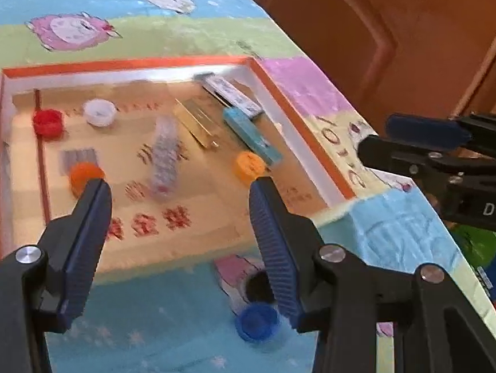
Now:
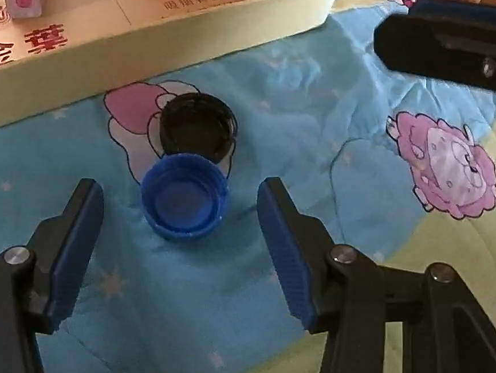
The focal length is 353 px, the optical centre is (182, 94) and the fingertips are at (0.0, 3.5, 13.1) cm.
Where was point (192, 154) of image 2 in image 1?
[263, 302]
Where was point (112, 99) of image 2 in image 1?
[220, 265]
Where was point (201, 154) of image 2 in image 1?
[267, 301]
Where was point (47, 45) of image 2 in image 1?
[179, 223]
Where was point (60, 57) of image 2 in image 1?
[196, 244]
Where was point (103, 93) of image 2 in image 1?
[214, 261]
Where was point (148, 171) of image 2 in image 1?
[243, 309]
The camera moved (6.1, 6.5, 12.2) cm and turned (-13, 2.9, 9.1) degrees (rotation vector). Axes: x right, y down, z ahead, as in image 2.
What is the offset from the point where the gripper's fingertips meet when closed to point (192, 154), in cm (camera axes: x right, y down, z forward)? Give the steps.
In image 1: (263, 302)
Lens distortion: too large to triangulate
Depth ≈ 12.1 cm
Right of the camera = (x - centre x) × depth / focal length = (192 - 182) × 12.1 / 353 = 0.3 cm
Down from the camera = (y - centre y) × depth / focal length = (154 - 94) × 12.1 / 353 = 2.1 cm
Offset = (right, down, depth) - fingertips = (0.3, 2.1, 12.1) - (0.0, 3.5, 13.1) = (0.3, -1.4, -1.0) cm
Would the fingertips close on that exact spot? maybe
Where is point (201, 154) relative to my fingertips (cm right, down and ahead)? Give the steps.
In image 1: (267, 301)
Lens distortion: too large to triangulate
Depth ≈ 13.4 cm
Right of the camera = (x - centre x) × depth / focal length = (201 - 182) × 13.4 / 353 = 0.7 cm
Down from the camera = (y - centre y) × depth / focal length = (154 - 94) × 13.4 / 353 = 2.3 cm
Offset = (right, down, depth) - fingertips = (0.7, 2.3, 13.4) - (0.0, 3.5, 13.1) = (0.7, -1.2, 0.3) cm
Would the fingertips close on that exact spot? maybe
